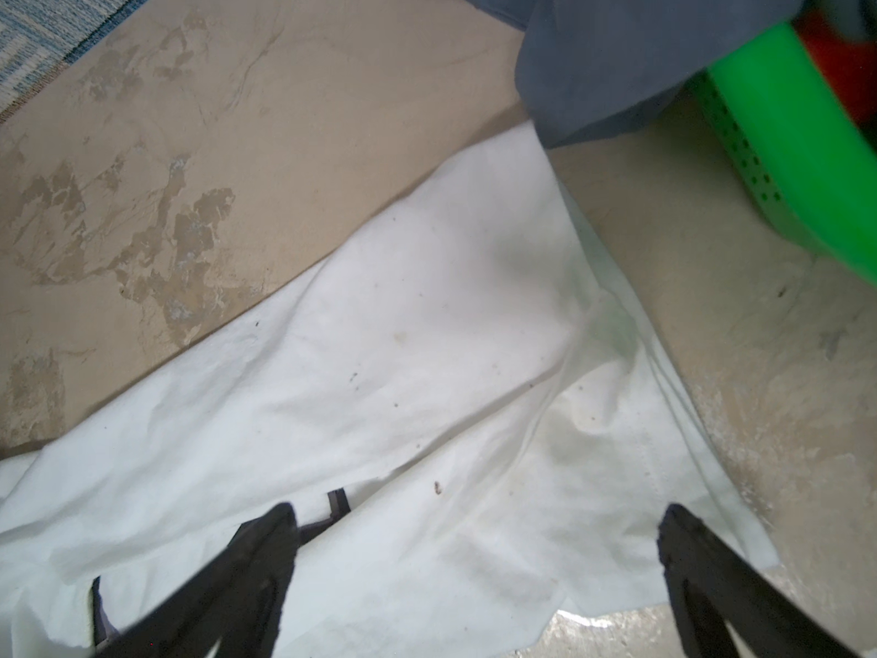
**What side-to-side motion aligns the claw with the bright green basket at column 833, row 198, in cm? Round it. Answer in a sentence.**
The horizontal offset in the image from the tool tip to the bright green basket at column 833, row 198 is 8 cm to the right.

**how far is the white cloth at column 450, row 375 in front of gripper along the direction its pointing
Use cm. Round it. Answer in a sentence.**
Only counting the approach direction, the white cloth at column 450, row 375 is forward of the fingertip plane by 10 cm.

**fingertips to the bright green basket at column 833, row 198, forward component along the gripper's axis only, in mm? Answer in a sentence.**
Moving straight along its axis, the tool tip reaches the level of the bright green basket at column 833, row 198 after 20 mm.

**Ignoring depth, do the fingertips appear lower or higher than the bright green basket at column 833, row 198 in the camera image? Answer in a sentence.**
In the camera image, the fingertips appear lower than the bright green basket at column 833, row 198.

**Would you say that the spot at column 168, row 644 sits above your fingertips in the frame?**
No.

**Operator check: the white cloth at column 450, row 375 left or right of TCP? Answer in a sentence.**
The side of the gripper that the white cloth at column 450, row 375 is on is the left.

